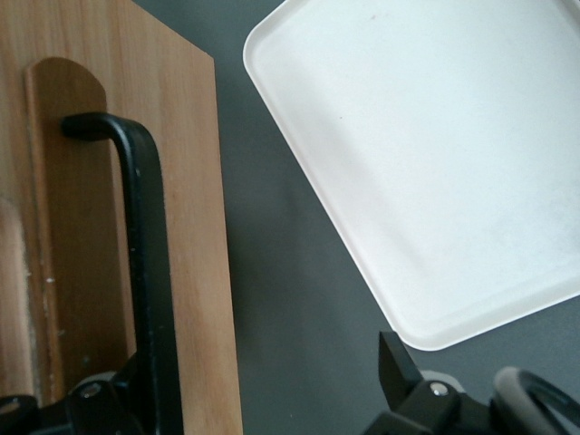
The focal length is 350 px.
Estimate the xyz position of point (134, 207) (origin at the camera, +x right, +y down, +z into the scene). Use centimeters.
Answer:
(-5.3, -0.3, 11.6)

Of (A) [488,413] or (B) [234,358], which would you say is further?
(B) [234,358]

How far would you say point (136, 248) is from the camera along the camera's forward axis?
0.115 m

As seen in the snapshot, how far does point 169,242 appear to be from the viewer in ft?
0.612

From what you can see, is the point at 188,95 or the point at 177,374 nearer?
the point at 177,374

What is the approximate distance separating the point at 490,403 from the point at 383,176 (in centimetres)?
27.6

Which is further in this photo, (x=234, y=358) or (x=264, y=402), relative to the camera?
(x=264, y=402)

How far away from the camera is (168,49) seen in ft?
0.681

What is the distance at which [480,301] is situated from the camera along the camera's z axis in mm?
326

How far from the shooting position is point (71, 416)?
87mm

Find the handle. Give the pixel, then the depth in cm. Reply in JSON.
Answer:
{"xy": [146, 253], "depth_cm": 11.6}

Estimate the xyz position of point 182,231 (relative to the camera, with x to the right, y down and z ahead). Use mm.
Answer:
(-63, 8, 198)

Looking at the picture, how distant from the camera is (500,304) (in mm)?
320

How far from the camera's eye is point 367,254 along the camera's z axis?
1.183ft

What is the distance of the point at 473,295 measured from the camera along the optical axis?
1.077 feet

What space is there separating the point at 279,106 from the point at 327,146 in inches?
2.80

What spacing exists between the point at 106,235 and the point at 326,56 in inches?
11.88

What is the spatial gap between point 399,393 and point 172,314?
8.0cm
